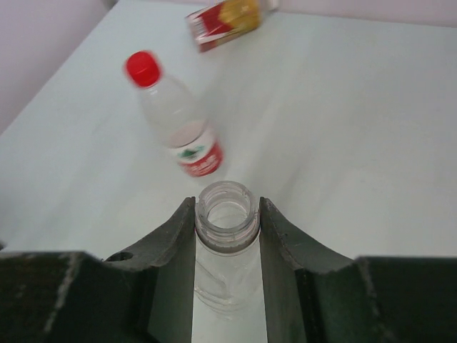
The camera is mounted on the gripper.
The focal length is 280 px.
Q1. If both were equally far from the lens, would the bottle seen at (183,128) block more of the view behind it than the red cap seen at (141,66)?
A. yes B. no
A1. A

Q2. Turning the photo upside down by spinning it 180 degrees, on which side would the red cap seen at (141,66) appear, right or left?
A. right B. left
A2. A

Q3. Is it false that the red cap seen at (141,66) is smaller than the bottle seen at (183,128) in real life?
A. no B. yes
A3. A

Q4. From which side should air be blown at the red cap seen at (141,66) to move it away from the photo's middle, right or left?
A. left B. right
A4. B

